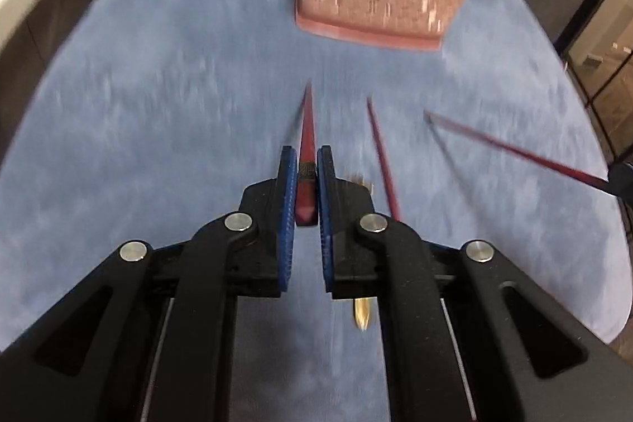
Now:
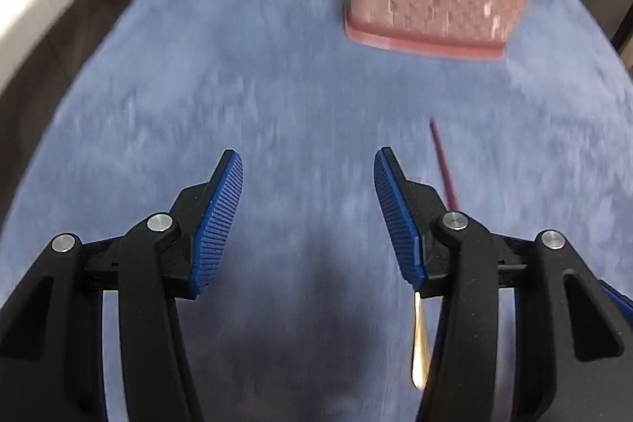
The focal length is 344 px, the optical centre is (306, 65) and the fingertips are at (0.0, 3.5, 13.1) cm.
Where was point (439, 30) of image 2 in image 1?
[379, 21]
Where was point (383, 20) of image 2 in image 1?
[329, 11]
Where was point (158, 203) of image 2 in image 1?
[134, 167]
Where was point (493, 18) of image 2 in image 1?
[429, 12]
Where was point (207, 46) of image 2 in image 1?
[174, 28]
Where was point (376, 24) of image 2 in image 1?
[323, 14]
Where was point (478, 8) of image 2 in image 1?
[415, 4]
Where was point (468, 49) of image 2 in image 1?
[406, 39]
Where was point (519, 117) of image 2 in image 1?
[450, 100]
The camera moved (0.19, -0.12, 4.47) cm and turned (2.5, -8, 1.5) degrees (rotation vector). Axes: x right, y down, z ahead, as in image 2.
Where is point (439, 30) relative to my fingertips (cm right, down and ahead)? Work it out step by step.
In image 1: (379, 21)
Lens distortion: small
Corrected for the turn = (379, 21) rotated by (-2.5, 8, -1.5) degrees = (430, 32)
Shift in x = 430 − 439 = -9 px, too small to triangulate
Depth ≈ 31.9 cm
Right of the camera ≈ 13.0 cm
Down from the camera ≈ -3.5 cm
Offset = (right, down, depth) − fingertips = (13.0, -3.5, 31.9) − (0.0, 3.5, 13.1) = (13.0, -7.0, 18.8) cm
Between the fingers? no
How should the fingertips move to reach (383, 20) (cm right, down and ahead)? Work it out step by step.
In image 1: (329, 11)
Lens distortion: small
Corrected for the turn = (329, 11) rotated by (-2.5, 8, -1.5) degrees = (376, 24)
Shift in x = 376 − 383 = -7 px, too small to triangulate
Depth ≈ 32.1 cm
Right of the camera ≈ 7.3 cm
Down from the camera ≈ -4.3 cm
Offset = (right, down, depth) − fingertips = (7.3, -4.3, 32.1) − (0.0, 3.5, 13.1) = (7.3, -7.8, 19.0) cm
Between the fingers? no
